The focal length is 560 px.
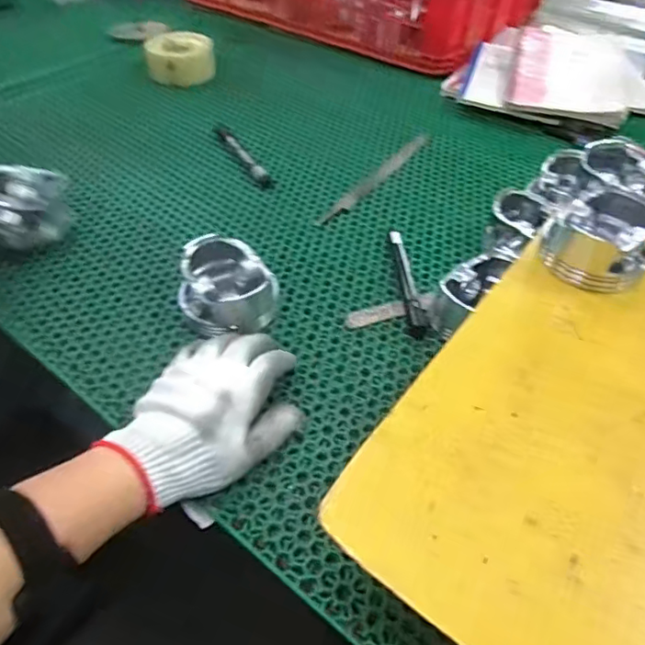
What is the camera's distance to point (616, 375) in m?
0.395

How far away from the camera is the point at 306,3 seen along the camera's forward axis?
36.55 inches

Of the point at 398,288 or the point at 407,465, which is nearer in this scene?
the point at 407,465

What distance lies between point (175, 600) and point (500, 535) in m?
0.520

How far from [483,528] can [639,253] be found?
282mm

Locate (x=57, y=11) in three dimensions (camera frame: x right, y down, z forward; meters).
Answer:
(-0.523, -0.613, 1.105)

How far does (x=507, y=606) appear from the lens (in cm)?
29.1

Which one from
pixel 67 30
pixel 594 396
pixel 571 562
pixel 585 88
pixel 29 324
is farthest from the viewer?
pixel 67 30

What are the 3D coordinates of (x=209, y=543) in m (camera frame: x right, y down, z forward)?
(-0.145, 0.285, 0.722)

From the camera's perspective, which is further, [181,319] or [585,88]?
[585,88]

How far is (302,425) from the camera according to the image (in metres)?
0.428

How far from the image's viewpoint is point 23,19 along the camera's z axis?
3.510 feet

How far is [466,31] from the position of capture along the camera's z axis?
83.9cm

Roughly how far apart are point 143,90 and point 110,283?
0.424 m

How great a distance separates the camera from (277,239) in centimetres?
58.5

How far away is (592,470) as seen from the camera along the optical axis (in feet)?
1.118

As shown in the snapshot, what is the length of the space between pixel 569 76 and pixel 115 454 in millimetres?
747

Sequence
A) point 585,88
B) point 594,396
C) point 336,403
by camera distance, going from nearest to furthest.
point 594,396 → point 336,403 → point 585,88

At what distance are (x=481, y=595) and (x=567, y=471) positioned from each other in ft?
0.311

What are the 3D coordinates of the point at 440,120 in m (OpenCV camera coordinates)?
(0.159, -0.272, 0.757)

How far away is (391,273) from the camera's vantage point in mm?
551

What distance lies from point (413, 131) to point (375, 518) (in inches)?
22.35

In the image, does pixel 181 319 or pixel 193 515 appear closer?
pixel 193 515
